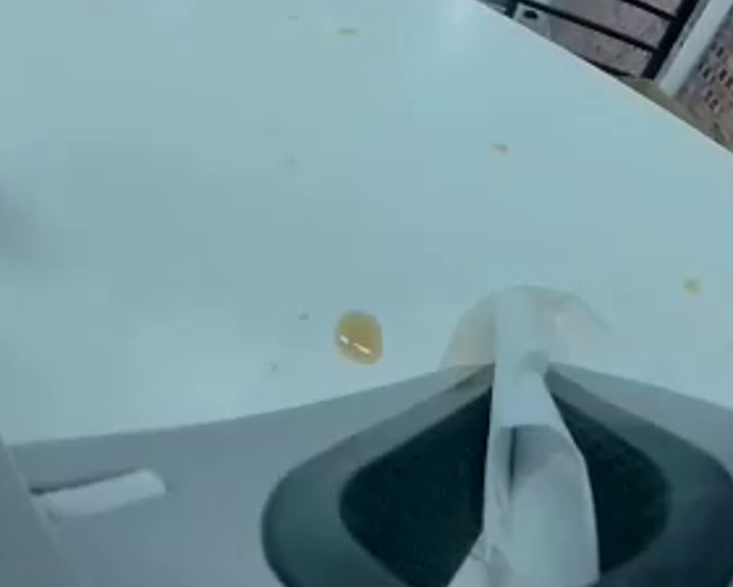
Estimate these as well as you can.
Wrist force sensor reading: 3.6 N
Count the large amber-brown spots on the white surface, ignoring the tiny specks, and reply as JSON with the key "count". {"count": 1}
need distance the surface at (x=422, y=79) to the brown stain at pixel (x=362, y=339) 16.0 cm.
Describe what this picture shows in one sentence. A grey and dark gripper with a pale strip at its centre is over a white surface marked with amber-brown spots, with black bars and brickwork visible in the top right corner.
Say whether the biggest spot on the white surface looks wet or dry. Wet and shiny
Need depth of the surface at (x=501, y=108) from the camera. 20.3 cm.
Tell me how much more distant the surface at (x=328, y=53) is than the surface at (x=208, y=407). 9.4 cm.
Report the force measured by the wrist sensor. 3.6 N
